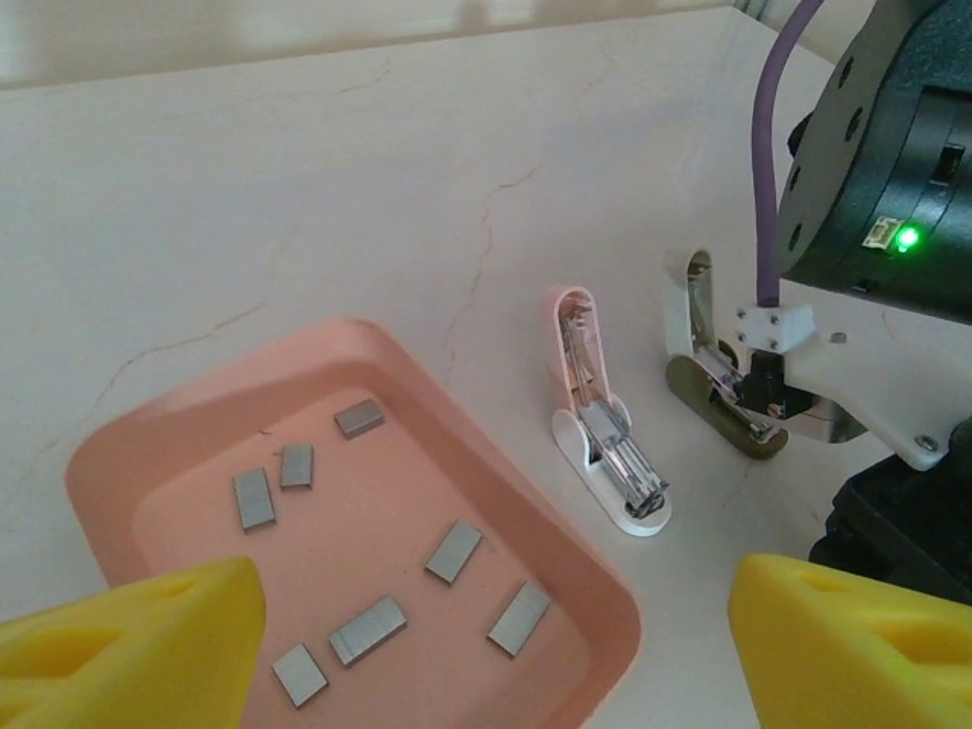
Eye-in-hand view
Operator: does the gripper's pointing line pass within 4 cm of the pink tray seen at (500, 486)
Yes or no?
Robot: no
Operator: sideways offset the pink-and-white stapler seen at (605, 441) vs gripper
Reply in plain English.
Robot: Something like 4.9 cm right.
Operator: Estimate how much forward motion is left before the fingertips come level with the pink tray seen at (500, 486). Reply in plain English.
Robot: 12.1 cm from the fingertips.
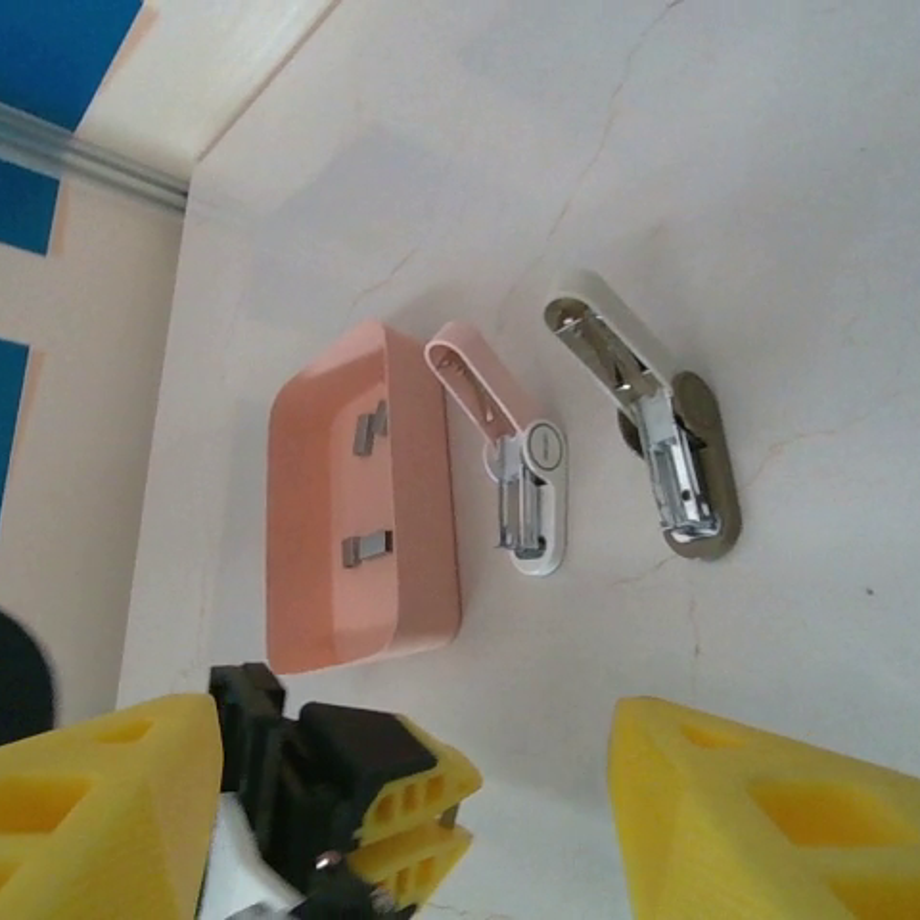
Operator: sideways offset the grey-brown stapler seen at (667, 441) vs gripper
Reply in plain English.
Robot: Something like 9.1 cm right.
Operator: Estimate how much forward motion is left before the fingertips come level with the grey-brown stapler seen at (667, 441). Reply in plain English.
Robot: 17.4 cm from the fingertips.
